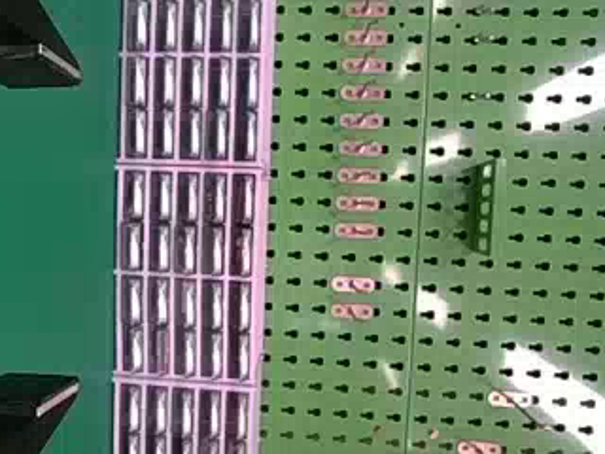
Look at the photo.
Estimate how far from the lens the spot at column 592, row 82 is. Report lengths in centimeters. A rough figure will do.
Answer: approx. 74 centimeters
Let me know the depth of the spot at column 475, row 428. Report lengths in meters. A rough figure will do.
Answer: approx. 0.77 meters
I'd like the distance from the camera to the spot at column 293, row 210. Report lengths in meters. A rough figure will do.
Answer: approx. 0.76 meters
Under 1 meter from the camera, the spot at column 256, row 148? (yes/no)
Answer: yes
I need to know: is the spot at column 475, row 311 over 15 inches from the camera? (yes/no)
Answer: yes
